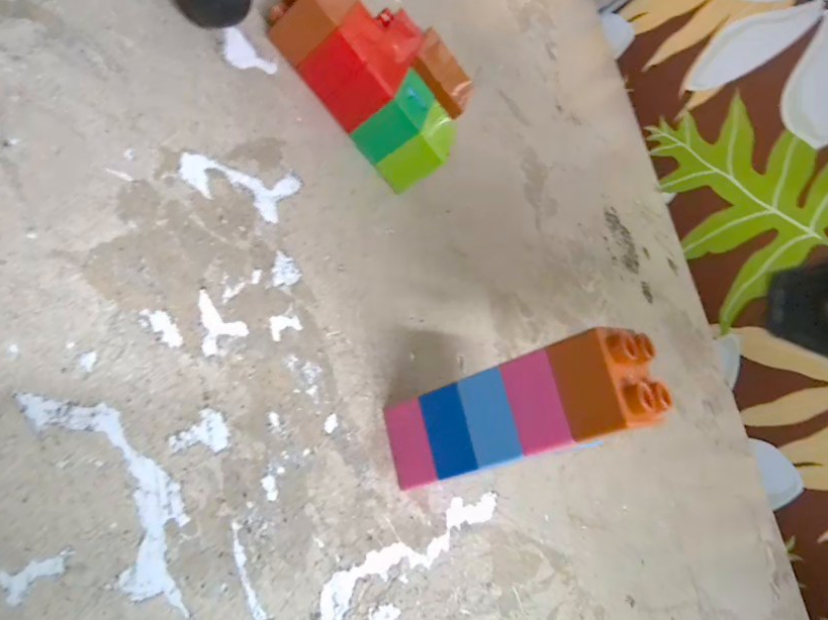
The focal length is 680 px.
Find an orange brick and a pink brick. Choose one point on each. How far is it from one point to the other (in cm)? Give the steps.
Orange brick: pixel (611, 396), depth ≈ 21.4 cm
Pink brick: pixel (530, 375), depth ≈ 23.5 cm
Difference in the image plane ≈ 2.0 cm
Depth difference = 23.5 − 21.4 = 2.1 cm
Distance = √(difference in the image plane² + depth difference²) = √(2.0² + 2.1²) = 2.9 cm
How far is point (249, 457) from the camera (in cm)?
22.7
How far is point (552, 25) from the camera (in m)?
0.629
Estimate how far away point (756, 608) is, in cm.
49.7
